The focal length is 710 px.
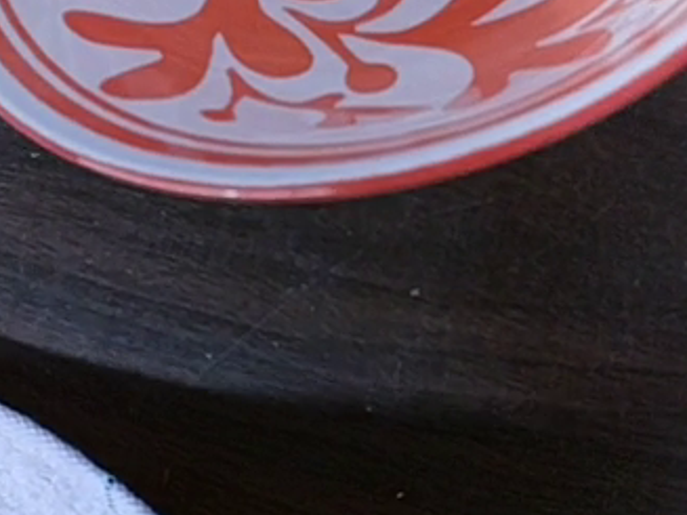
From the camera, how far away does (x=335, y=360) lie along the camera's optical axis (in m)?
0.122

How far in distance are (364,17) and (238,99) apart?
0.088 feet

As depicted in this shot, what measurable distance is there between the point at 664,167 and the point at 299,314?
0.219ft

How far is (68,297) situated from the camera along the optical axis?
5.41 inches

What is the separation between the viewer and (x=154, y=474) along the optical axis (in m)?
0.132

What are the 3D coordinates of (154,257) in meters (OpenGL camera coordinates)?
(-0.036, 0.000, -0.132)

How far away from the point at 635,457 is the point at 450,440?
32mm

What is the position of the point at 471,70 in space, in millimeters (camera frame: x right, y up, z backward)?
(16, 24, -87)

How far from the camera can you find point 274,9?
0.342ft

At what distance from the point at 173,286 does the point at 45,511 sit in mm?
56

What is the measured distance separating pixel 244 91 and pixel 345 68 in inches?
0.59

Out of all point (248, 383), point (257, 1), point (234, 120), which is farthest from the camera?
point (248, 383)

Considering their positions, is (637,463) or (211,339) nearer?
(637,463)

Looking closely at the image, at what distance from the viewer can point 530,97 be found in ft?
0.202

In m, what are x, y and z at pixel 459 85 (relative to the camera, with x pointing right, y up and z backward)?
(0.014, 0.021, -0.084)

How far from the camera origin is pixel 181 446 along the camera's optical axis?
131mm

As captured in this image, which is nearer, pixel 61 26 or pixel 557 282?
pixel 61 26

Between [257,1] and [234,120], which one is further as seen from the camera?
[257,1]

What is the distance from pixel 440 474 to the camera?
4.61 inches

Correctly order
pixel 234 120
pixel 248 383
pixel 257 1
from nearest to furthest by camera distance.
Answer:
pixel 234 120 → pixel 257 1 → pixel 248 383

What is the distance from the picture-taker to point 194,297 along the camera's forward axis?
5.09 inches

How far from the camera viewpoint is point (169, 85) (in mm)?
85
